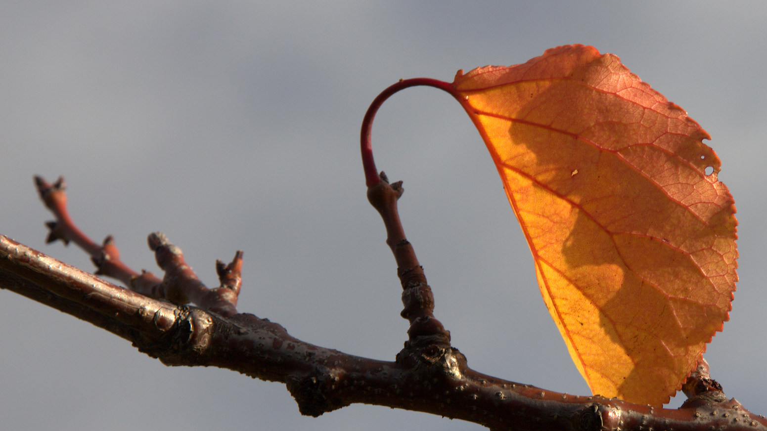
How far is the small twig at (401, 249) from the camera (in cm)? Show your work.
Edges: (411, 79), (406, 346)
Real span ~ 4.0 cm
Span in pixels = sqrt((411 - 406)**2 + (346 - 79)**2) = 267 px
Focal length ~ 3490 px
Depth = focal length * real span / span in pixels = 3490 * 4.0 / 267 = 52.3 cm
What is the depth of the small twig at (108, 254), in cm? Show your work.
Edges: (39, 195), (241, 279)
Real span ~ 3.4 cm
Span in pixels = sqrt((241 - 39)**2 + (279 - 195)**2) = 219 px
Depth = focal length * real span / span in pixels = 3490 * 3.4 / 219 = 54.2 cm
